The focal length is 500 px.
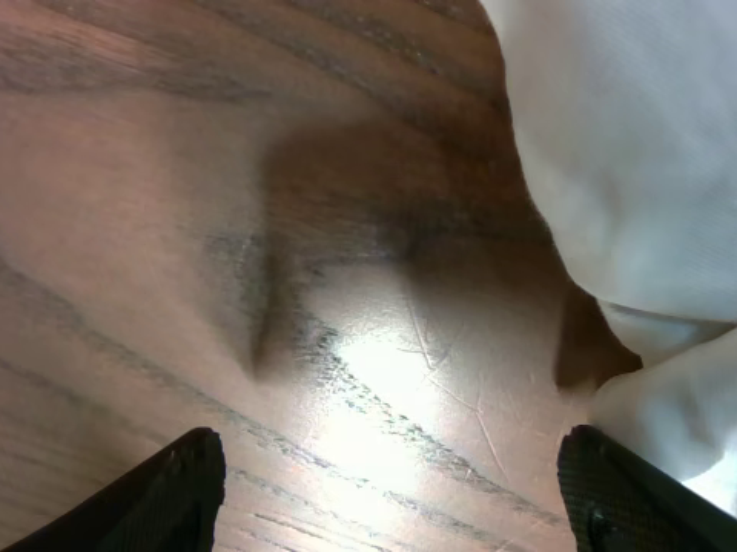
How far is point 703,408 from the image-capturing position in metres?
0.09

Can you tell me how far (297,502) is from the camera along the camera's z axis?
125 millimetres

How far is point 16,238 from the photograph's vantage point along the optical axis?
0.11 m

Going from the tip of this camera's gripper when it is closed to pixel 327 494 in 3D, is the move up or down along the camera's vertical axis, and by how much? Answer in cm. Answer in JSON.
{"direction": "down", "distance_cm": 2.0}

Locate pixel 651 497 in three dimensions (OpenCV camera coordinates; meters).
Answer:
(0.038, 0.029, 0.064)

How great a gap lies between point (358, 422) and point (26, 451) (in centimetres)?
8.6

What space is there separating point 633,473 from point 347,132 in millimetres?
74

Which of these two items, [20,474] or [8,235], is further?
[20,474]

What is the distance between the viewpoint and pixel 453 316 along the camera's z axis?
0.341 ft

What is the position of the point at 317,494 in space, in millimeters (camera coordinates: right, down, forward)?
(-13, 54, 124)

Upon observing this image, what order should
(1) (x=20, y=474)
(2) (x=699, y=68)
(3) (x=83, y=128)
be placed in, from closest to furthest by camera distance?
(2) (x=699, y=68)
(3) (x=83, y=128)
(1) (x=20, y=474)

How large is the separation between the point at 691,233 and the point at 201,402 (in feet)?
0.36

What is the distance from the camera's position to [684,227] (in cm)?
8.7

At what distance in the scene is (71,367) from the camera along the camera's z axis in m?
0.12

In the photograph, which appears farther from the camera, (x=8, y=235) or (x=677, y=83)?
(x=8, y=235)

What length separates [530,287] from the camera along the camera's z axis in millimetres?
100

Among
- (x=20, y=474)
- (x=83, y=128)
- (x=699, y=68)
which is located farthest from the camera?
(x=20, y=474)

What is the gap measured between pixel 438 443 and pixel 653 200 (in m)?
0.07

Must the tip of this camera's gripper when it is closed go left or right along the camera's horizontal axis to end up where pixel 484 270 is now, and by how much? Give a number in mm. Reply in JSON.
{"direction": "right", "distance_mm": 20}

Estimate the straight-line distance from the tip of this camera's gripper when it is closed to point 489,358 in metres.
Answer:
0.03

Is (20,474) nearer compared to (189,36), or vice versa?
(189,36)

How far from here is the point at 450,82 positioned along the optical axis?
89mm

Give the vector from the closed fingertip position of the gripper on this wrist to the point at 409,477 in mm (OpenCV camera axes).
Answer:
(6, 14, 24)

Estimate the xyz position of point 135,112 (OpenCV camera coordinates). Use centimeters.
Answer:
(-4.4, -3.1, 9.7)

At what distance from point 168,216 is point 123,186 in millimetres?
10

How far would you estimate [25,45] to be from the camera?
0.314 ft

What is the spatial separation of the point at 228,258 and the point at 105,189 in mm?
28
